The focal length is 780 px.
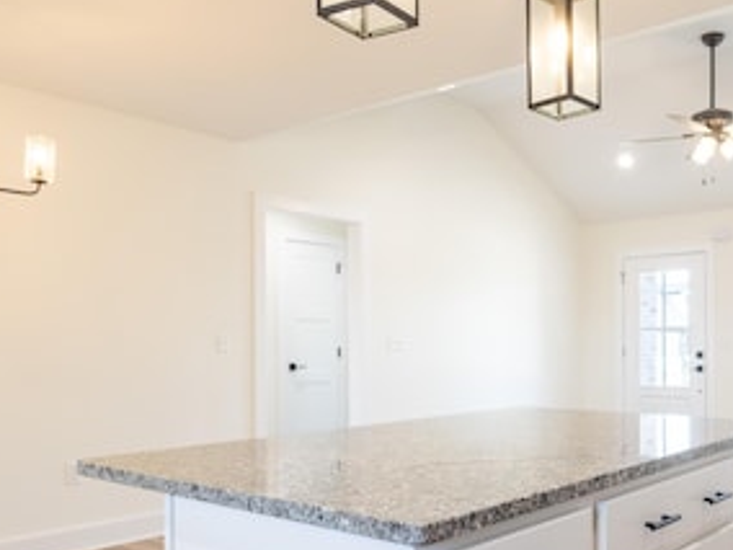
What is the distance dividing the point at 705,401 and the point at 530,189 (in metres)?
2.73

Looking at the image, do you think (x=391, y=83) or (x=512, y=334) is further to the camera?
(x=512, y=334)

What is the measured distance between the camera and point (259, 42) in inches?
145

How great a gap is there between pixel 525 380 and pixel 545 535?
6283 millimetres

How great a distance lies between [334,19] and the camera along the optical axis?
5.51ft

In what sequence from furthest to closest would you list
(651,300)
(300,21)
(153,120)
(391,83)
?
(651,300) > (153,120) > (391,83) > (300,21)

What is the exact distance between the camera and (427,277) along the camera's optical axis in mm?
6546

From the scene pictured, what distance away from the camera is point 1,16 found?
359 cm

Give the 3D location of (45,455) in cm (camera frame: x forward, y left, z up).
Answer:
(443, 168, -98)

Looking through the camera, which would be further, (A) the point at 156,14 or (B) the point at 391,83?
(B) the point at 391,83

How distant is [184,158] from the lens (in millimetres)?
5137

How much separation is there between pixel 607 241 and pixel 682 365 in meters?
1.57

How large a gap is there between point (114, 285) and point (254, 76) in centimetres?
152

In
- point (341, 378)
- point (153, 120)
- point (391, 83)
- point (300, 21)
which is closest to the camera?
point (300, 21)

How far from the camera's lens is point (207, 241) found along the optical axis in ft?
17.0

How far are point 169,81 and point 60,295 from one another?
1.31m

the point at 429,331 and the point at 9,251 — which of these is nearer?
the point at 9,251

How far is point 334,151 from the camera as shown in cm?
593

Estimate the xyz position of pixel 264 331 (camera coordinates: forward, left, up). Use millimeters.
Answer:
(5399, 647, -398)

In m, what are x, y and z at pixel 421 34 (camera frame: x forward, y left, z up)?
(3.50, -0.26, 1.03)

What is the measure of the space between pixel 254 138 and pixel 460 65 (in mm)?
1911

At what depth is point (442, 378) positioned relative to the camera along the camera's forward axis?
6.59 meters

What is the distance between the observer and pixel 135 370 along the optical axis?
4798mm
